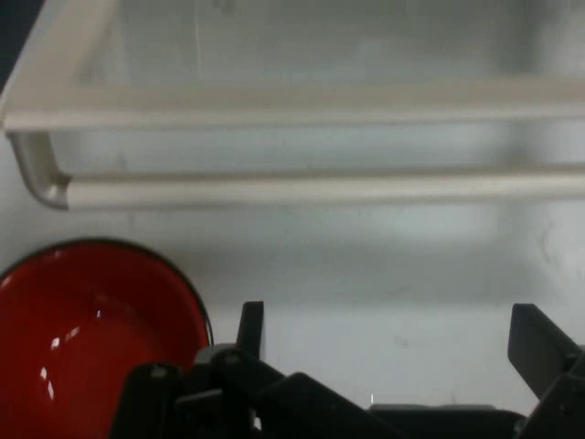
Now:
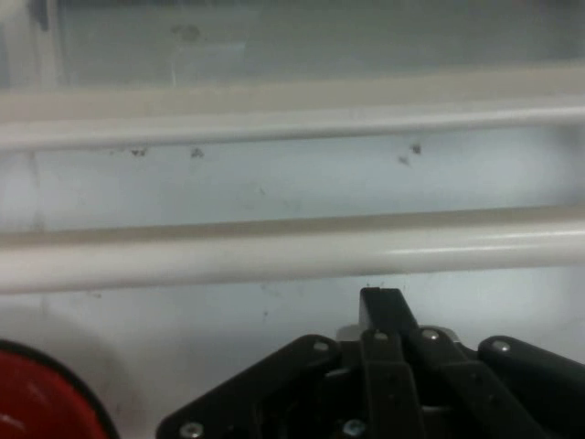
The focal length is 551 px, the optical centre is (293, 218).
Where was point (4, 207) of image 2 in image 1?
[94, 144]
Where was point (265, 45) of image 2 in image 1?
[288, 20]
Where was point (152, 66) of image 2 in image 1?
[199, 35]
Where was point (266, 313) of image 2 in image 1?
[287, 226]
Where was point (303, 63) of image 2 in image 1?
[317, 36]
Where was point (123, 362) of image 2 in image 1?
[189, 256]
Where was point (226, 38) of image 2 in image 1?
[257, 13]
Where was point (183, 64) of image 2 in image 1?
[223, 34]
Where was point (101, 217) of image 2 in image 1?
[167, 154]
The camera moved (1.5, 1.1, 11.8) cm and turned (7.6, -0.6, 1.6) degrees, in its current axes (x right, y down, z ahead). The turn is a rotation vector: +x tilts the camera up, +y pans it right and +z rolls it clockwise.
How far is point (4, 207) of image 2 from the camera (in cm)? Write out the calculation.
In image 1: (94, 144)
Lens distortion: small
Corrected for the turn = (94, 144) rotated by (-7.6, 0.6, -1.6) degrees = (101, 223)
Parallax in x = 101 − 4 = 97 px
Pixels from centre = 101 − 293 = -192 px
Depth = (focal length × move right − pixels from centre × move ahead) ÷ parallax = (551 × 1.5 − (-192) × 11.8) ÷ 97 = (826.5 − (-2265.6)) ÷ 97 = 3092.1 ÷ 97 = 31.9 cm
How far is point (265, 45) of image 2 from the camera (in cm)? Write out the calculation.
In image 1: (288, 20)
Lens distortion: small
Corrected for the turn = (288, 20) rotated by (-7.6, 0.6, -1.6) degrees = (290, 99)
Parallax in y = 99 − 45 = 54 px
Pixels from centre = 99 − 218 = -119 px
Depth = (focal length × move down − pixels from centre × move ahead) ÷ parallax = (551 × 1.1 − (-119) × 11.8) ÷ 54 = (606.1 − (-1404.2)) ÷ 54 = 2010.3 ÷ 54 = 37.2 cm
